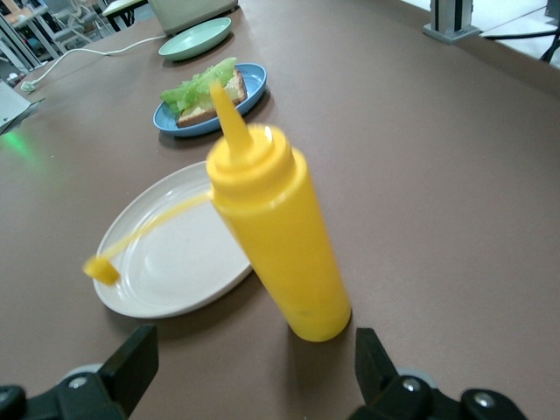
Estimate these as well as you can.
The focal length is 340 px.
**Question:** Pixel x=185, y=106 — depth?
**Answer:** Along the camera's viewing axis, pixel x=185, y=106 is 534 millimetres out.

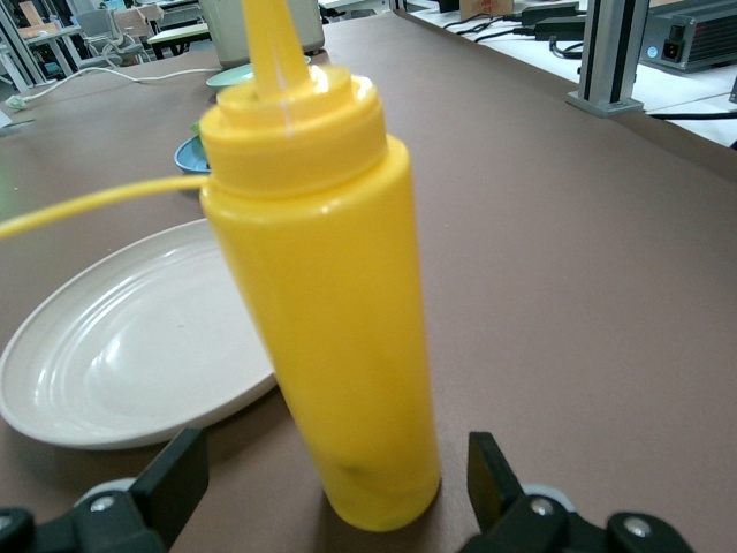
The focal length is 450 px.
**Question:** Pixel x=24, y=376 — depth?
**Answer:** Along the camera's viewing axis, pixel x=24, y=376 is 234 millimetres out.

